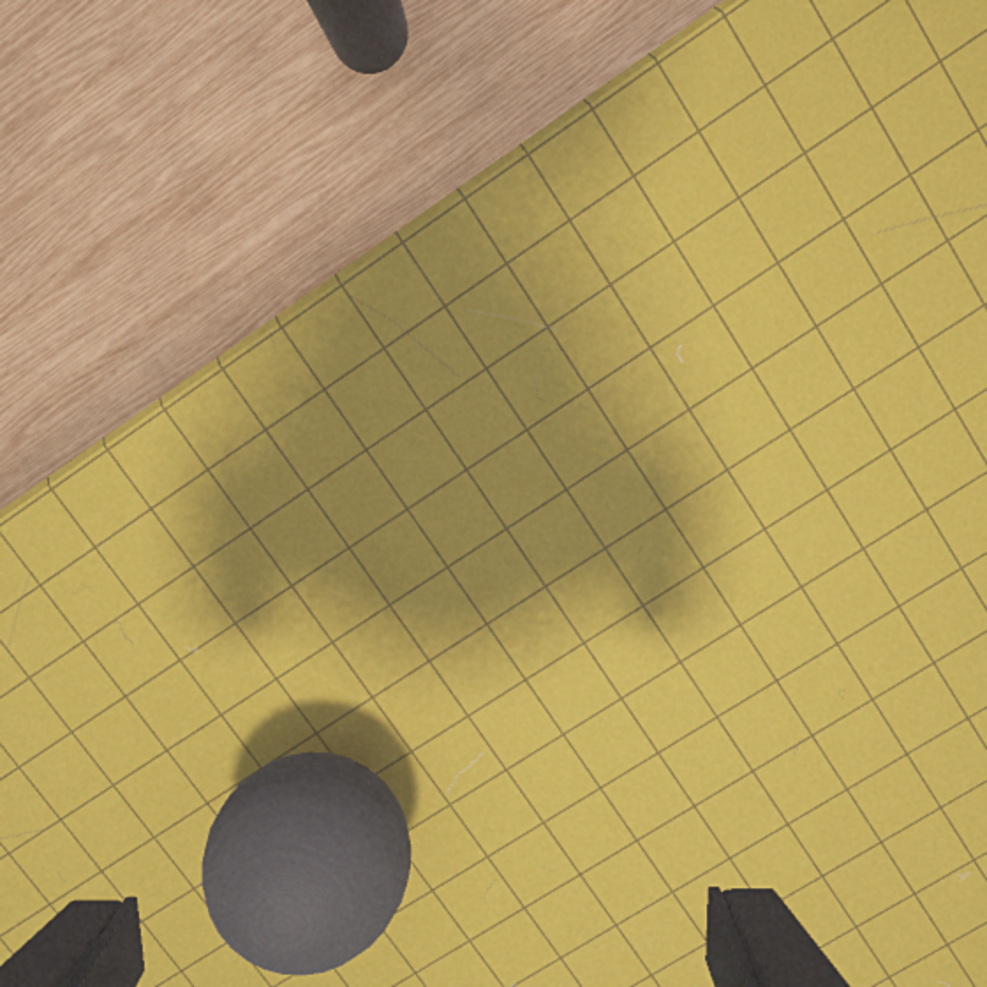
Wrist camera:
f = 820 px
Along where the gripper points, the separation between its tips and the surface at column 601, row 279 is 85 millimetres.
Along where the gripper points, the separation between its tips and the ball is 43 millimetres.
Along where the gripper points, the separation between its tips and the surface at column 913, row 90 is 85 millimetres.
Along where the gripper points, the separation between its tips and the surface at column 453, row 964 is 80 millimetres.
